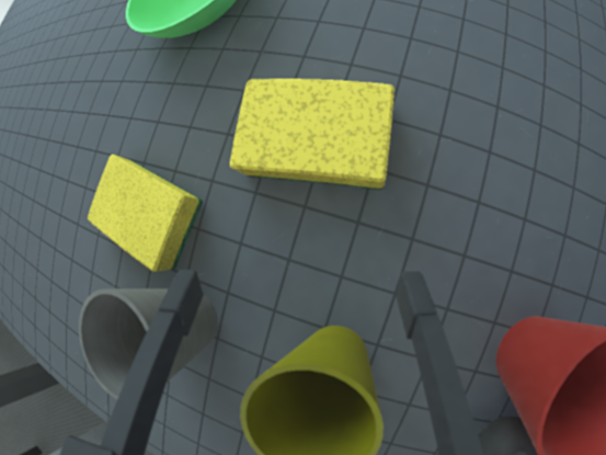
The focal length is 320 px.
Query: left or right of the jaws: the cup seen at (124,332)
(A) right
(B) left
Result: B
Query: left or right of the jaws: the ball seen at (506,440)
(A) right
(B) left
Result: A
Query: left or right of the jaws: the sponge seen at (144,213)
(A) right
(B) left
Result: B
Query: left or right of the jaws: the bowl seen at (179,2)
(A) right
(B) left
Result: B
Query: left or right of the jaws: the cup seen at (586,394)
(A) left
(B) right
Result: B
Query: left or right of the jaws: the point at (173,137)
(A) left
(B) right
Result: A
